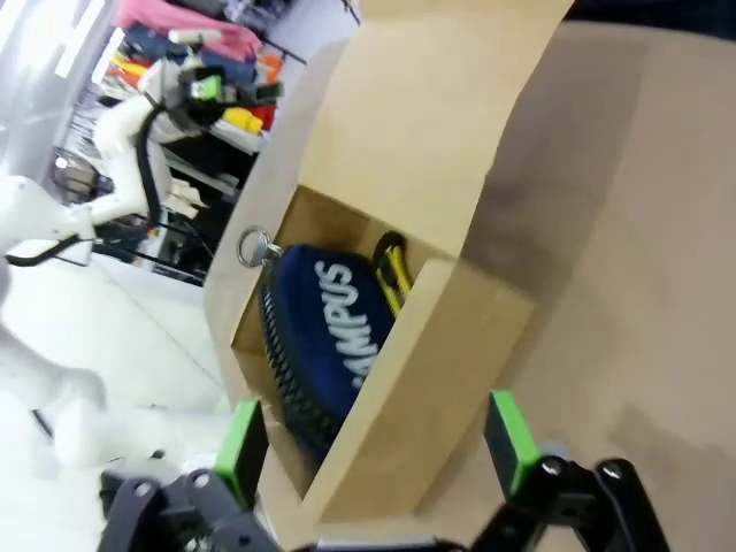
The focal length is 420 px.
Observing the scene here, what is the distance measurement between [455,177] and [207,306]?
0.704 m

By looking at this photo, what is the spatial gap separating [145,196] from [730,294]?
699mm

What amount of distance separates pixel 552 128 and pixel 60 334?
186.6 centimetres

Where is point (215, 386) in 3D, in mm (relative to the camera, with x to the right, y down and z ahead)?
(-718, 478, 1832)

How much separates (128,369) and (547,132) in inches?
72.35

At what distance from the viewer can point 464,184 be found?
0.219 meters

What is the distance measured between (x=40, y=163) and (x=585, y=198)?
605.8 centimetres

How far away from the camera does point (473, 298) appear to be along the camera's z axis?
0.225 metres

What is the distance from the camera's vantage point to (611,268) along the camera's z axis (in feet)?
0.732

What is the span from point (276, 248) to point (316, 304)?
0.088m

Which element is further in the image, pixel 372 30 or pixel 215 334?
pixel 215 334

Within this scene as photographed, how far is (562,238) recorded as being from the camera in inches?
10.06

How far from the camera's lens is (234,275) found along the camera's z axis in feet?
2.392

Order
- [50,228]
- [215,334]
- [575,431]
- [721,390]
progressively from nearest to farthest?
1. [721,390]
2. [575,431]
3. [50,228]
4. [215,334]

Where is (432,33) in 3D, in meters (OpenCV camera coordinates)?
(0.049, -0.192, 0.277)

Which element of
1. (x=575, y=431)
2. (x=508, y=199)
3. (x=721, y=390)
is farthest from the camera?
(x=508, y=199)

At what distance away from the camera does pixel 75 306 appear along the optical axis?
4.843 ft

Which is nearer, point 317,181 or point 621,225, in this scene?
point 621,225

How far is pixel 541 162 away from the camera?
11.17 inches

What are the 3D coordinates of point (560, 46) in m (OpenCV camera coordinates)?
(0.162, -0.202, 0.287)

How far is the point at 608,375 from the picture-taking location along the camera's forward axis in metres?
0.207

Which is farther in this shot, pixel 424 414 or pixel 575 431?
pixel 424 414

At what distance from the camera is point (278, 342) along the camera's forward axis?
0.291m
